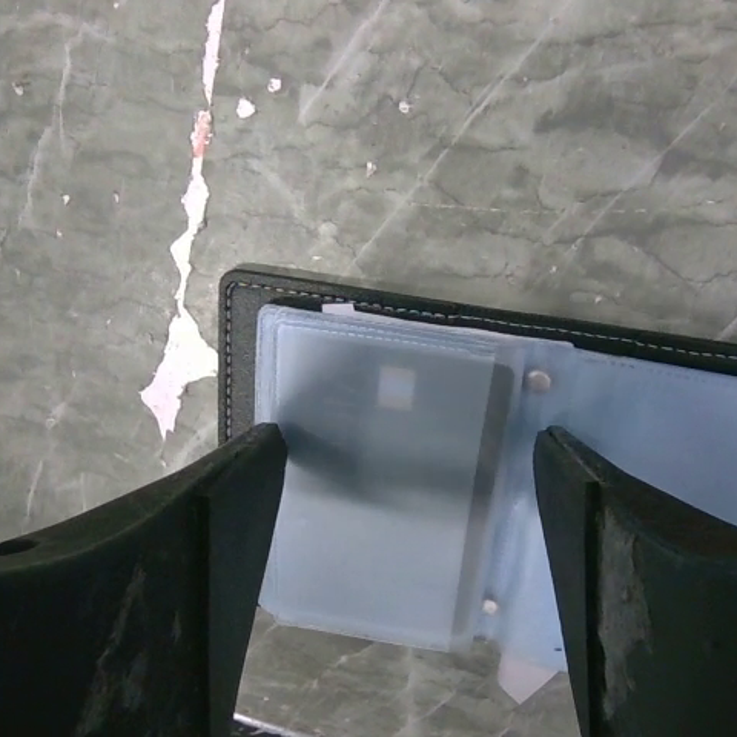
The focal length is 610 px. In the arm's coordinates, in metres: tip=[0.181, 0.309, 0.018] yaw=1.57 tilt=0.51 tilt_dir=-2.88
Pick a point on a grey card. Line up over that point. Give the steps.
Grey card: pixel (392, 446)
Spot straight below the gripper: (419, 432)
Error right in the image ≈ -0.007 m
Error up in the image ≈ -0.003 m
Image right, in the arm's axes = (cos(yaw), sin(yaw)) = (cos(1.57), sin(1.57)) = (0.001, 1.000)
Image up, in the arm's axes = (-sin(yaw), cos(yaw)) = (-1.000, 0.001)
Move = error right · image right + error up · image up = -0.007 · (0.001, 1.000) + (-0.003) · (-1.000, 0.001) = (0.003, -0.007) m
Goal = tip + move = (0.181, 0.309) + (0.003, -0.007) = (0.184, 0.302) m
Distance to move = √(0.003² + (-0.007)²) = 0.008 m
Lined up already (within 0.02 m)? 0.008 < 0.02, so yes
